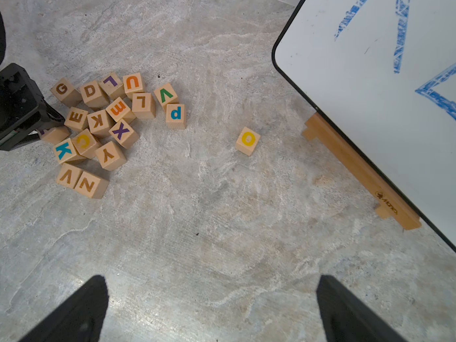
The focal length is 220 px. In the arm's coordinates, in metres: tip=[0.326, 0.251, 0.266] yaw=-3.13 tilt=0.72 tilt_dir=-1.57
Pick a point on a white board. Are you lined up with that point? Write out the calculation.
White board: pixel (417, 61)
Spot straight below the gripper: (215, 241)
Error right in the image: about 0.211 m
Error up in the image: about 0.180 m
Image right, in the arm's axes = (cos(yaw), sin(yaw)) = (cos(-3.13), sin(-3.13)) = (-1.000, -0.012)
Image up, in the arm's axes = (-sin(yaw), cos(yaw)) = (0.012, -1.000)
Move = error right * image right + error up * image up = 0.211 * (-1.000, -0.012) + 0.180 * (0.012, -1.000) = (-0.209, -0.183) m
Target = tip + move = (0.326, 0.251) + (-0.209, -0.183) = (0.117, 0.068) m
Length of the move = sqrt((-0.209)^2 + (-0.183)^2) = 0.278 m
Lined up (within 0.02 m)? 0.278 >= 0.02, so no
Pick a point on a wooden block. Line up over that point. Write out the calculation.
Wooden block: pixel (64, 91)
Spot straight below the gripper: (215, 241)
Error right in the image: about -0.246 m
Error up in the image: about 0.215 m
Image right, in the arm's axes = (cos(yaw), sin(yaw)) = (cos(-3.13), sin(-3.13)) = (-1.000, -0.012)
Image up, in the arm's axes = (-sin(yaw), cos(yaw)) = (0.012, -1.000)
Move = error right * image right + error up * image up = -0.246 * (-1.000, -0.012) + 0.215 * (0.012, -1.000) = (0.249, -0.212) m
Target = tip + move = (0.326, 0.251) + (0.249, -0.212) = (0.575, 0.039) m
Length of the move = sqrt(0.249^2 + (-0.212)^2) = 0.327 m
Lined up before the move (within 0.02 m)? 0.327 >= 0.02, so no
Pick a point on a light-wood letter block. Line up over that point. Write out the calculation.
Light-wood letter block: pixel (90, 184)
Spot straight below the gripper: (215, 241)
Error right in the image: about -0.185 m
Error up in the image: about 0.075 m
Image right, in the arm's axes = (cos(yaw), sin(yaw)) = (cos(-3.13), sin(-3.13)) = (-1.000, -0.012)
Image up, in the arm's axes = (-sin(yaw), cos(yaw)) = (0.012, -1.000)
Move = error right * image right + error up * image up = -0.185 * (-1.000, -0.012) + 0.075 * (0.012, -1.000) = (0.186, -0.073) m
Target = tip + move = (0.326, 0.251) + (0.186, -0.073) = (0.512, 0.178) m
Length of the move = sqrt(0.186^2 + (-0.073)^2) = 0.200 m
Lined up before the move (within 0.02 m)? 0.200 >= 0.02, so no
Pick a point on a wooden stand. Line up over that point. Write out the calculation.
Wooden stand: pixel (395, 208)
Spot straight below the gripper: (215, 241)
Error right in the image: about 0.242 m
Error up in the image: about 0.044 m
Image right, in the arm's axes = (cos(yaw), sin(yaw)) = (cos(-3.13), sin(-3.13)) = (-1.000, -0.012)
Image up, in the arm's axes = (-sin(yaw), cos(yaw)) = (0.012, -1.000)
Move = error right * image right + error up * image up = 0.242 * (-1.000, -0.012) + 0.044 * (0.012, -1.000) = (-0.241, -0.047) m
Target = tip + move = (0.326, 0.251) + (-0.241, -0.047) = (0.085, 0.204) m
Length of the move = sqrt((-0.241)^2 + (-0.047)^2) = 0.246 m
Lined up before the move (within 0.02 m)? 0.246 >= 0.02, so no
